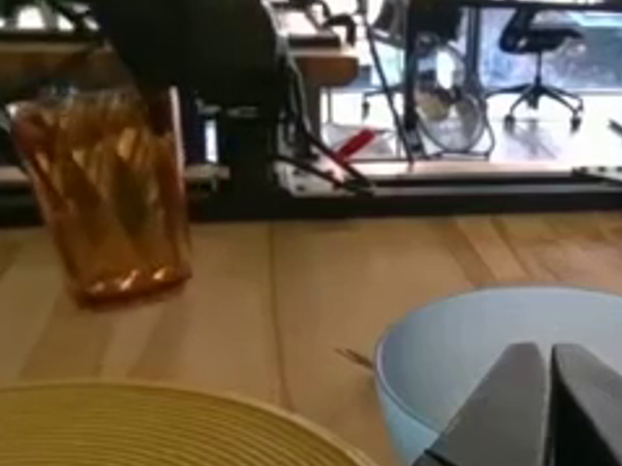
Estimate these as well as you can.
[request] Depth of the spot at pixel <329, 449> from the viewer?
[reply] That's 42.0 centimeters.
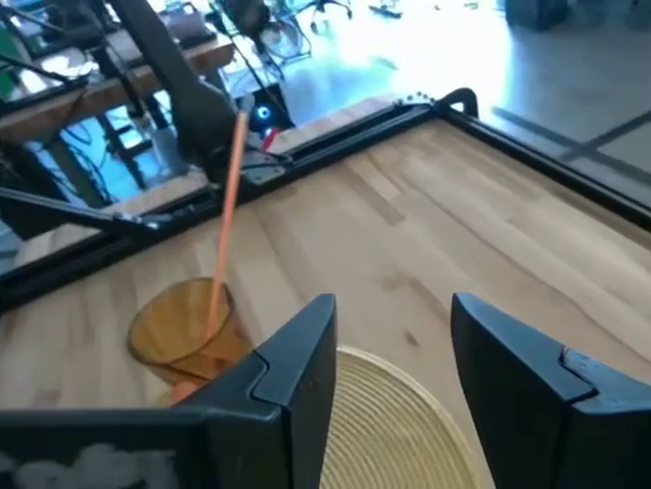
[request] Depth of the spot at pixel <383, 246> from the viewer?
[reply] That's 53.8 centimeters.
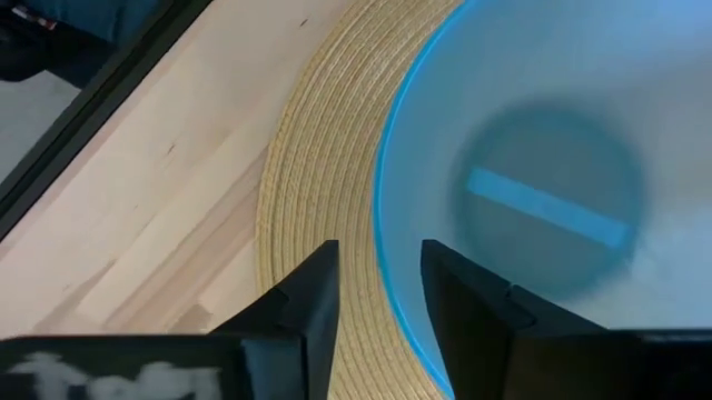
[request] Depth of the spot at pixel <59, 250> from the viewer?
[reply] That's 18.4 centimeters.
